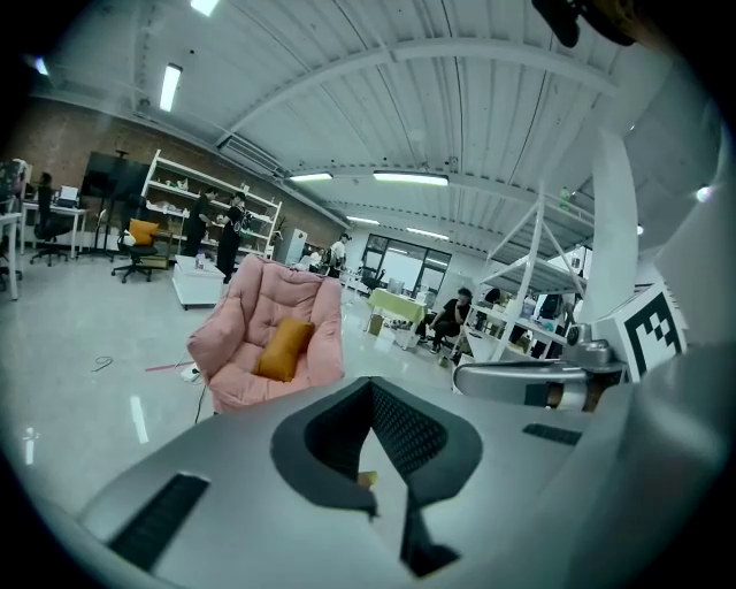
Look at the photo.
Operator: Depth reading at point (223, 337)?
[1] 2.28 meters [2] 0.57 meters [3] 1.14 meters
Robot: [2] 0.57 meters
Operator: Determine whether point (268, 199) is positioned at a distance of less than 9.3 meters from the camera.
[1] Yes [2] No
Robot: [1] Yes
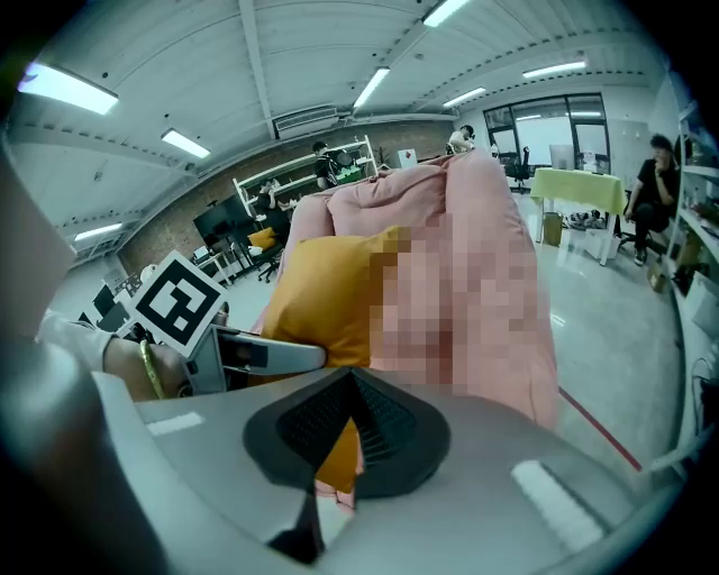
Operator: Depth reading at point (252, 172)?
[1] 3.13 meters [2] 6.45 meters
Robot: [1] 3.13 meters
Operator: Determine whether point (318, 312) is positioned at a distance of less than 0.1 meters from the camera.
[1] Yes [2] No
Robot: [2] No
